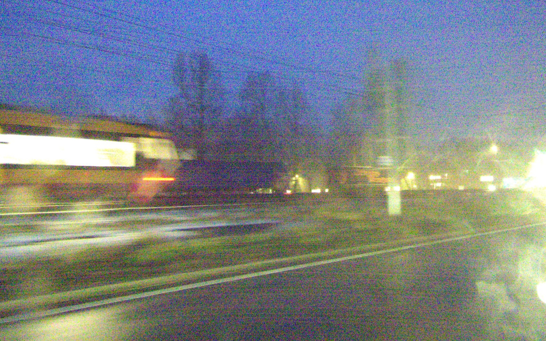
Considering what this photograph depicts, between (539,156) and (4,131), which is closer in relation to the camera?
(4,131)

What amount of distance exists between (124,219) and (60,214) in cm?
171

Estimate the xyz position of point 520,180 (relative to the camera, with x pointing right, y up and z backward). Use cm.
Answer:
(5175, -199, -5923)

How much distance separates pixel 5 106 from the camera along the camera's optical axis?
418 inches

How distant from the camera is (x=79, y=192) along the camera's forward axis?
11.7 m

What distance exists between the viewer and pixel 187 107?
39076 millimetres

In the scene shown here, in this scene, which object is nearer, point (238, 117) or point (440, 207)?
point (440, 207)

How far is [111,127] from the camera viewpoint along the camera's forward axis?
40.3 ft

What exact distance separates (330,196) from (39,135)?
11.6m

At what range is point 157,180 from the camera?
519 inches

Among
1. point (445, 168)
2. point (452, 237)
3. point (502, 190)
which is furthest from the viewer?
point (502, 190)

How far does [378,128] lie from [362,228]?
4.58 meters

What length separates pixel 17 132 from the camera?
10.8 meters

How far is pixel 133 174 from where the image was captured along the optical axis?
1264cm

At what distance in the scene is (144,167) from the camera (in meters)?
12.9

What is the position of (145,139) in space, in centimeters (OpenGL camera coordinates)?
(-578, 137, -1303)

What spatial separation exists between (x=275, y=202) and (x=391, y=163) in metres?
4.42

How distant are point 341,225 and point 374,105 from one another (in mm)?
5165

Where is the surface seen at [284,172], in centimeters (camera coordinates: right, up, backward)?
(115, -18, -2979)

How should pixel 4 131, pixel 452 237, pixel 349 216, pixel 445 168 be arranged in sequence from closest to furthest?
1. pixel 452 237
2. pixel 349 216
3. pixel 4 131
4. pixel 445 168

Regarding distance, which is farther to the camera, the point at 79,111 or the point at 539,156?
the point at 539,156

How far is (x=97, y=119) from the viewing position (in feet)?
39.5

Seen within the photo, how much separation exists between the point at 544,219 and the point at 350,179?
1178 inches
